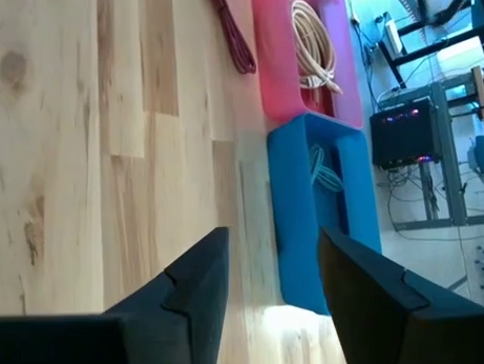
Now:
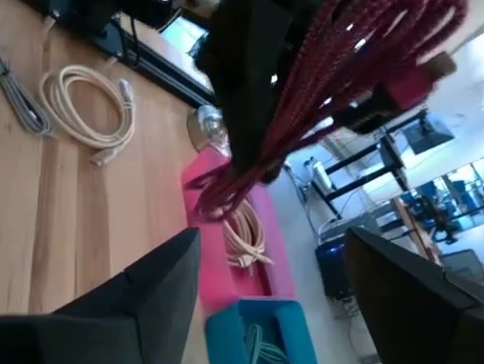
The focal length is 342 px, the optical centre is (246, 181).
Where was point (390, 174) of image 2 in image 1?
[477, 38]
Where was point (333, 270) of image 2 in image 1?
[385, 141]
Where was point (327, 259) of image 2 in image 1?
[381, 128]
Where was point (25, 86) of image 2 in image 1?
out of view
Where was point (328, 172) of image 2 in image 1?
[400, 33]
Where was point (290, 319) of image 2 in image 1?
[351, 149]
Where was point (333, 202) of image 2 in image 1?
[400, 68]
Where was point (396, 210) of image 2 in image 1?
[472, 82]
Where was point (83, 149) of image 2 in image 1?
out of view
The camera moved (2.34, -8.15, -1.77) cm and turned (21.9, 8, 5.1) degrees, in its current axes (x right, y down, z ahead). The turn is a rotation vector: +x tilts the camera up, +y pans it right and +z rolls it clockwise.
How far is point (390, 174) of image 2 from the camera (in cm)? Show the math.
Match in image 1: (477, 38)
Lens distortion: small
With the camera's turn undone = (477, 38) rotated by (-21.9, -8, -5.1) degrees = (392, 167)
Parallax in y = 167 - 174 = -7 px, too small to triangulate
Depth by eye ~ 349.0 cm
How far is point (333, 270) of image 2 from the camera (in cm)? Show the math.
Match in image 1: (385, 141)
Lens distortion: small
With the camera's turn undone = (385, 141) rotated by (-21.9, -8, -5.1) degrees = (336, 263)
Parallax in y = 263 - 270 = -7 px, too small to triangulate
Depth by eye ~ 298.0 cm
